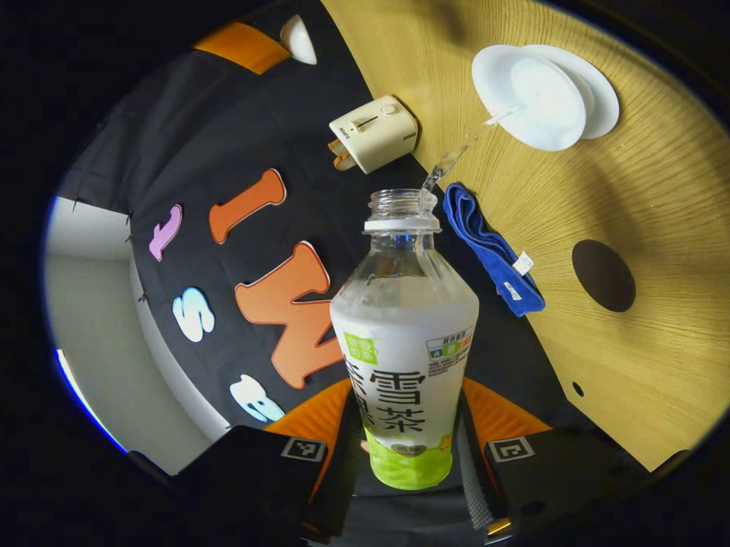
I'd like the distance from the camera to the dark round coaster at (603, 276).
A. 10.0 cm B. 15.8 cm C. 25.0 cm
B
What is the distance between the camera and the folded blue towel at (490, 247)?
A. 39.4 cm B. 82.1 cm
A
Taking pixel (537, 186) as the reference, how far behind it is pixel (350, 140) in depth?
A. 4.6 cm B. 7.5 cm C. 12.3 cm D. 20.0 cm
D
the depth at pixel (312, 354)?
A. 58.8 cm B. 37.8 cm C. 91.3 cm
A
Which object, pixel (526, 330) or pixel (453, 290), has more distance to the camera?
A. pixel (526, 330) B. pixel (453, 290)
A
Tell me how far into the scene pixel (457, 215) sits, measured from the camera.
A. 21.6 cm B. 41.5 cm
B
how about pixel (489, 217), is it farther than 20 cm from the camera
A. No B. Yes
B
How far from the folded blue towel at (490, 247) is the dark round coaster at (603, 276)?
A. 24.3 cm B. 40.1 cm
A
